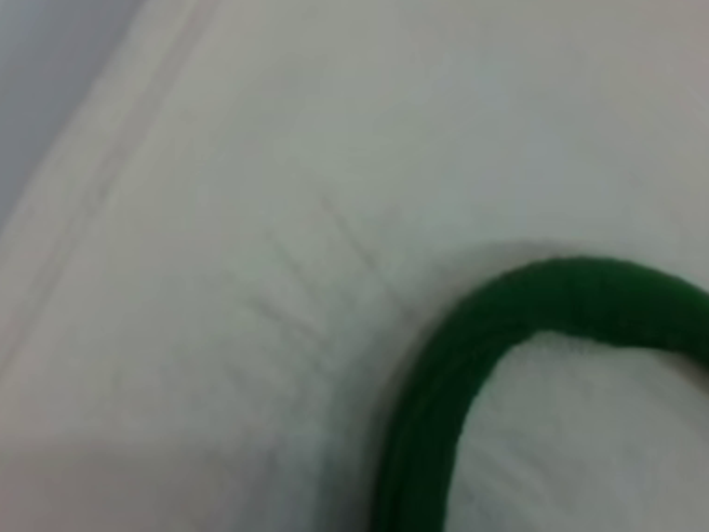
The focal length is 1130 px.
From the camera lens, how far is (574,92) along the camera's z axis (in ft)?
0.809

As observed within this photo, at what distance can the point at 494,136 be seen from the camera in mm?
235

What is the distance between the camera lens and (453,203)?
0.226 meters

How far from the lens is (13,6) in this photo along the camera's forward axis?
0.695 feet

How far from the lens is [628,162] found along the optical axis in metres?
0.246

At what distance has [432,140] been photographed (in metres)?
0.229

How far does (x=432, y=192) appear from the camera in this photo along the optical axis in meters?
0.225
